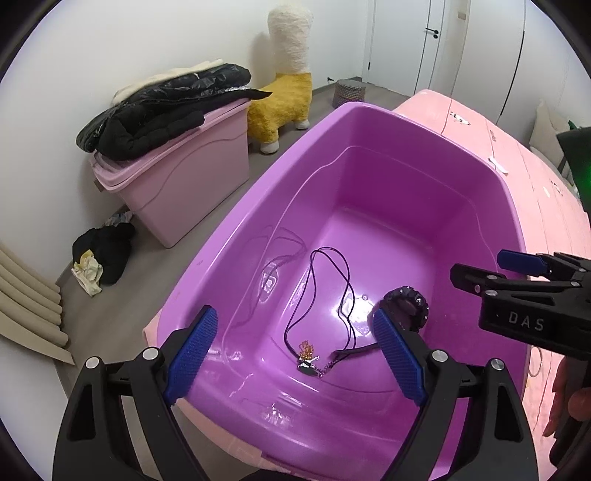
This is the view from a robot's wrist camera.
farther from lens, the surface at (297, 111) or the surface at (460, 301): surface at (297, 111)
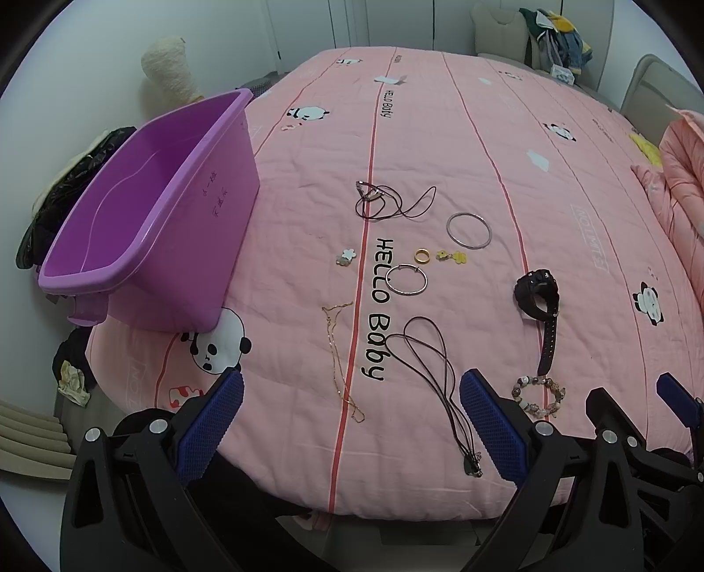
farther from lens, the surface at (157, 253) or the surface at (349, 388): surface at (349, 388)
